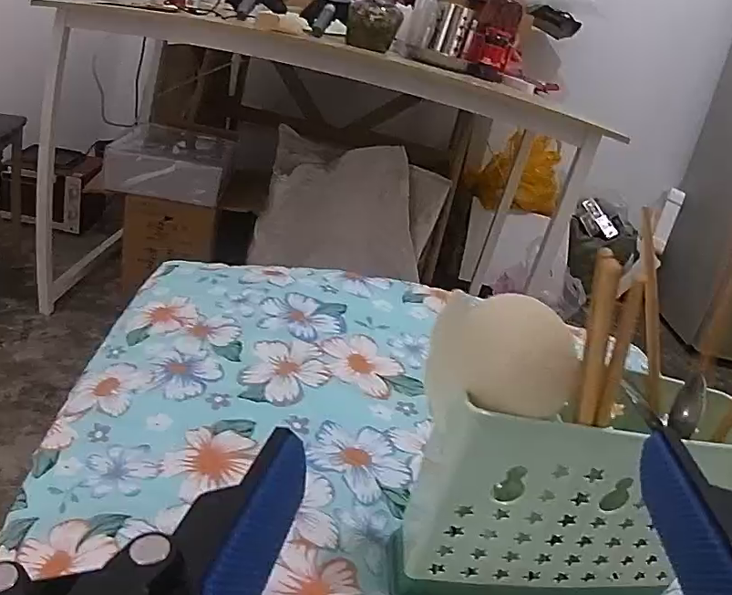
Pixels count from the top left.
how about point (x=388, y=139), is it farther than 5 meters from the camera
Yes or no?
No.
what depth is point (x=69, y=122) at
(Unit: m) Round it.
1.86 meters.
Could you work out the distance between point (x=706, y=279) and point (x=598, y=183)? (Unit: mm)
approx 637 millimeters
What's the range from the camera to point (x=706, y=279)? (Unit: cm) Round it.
About 185 centimeters.
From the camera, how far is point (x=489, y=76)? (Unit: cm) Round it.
It's 133 centimeters away.
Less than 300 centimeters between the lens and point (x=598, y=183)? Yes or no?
Yes.
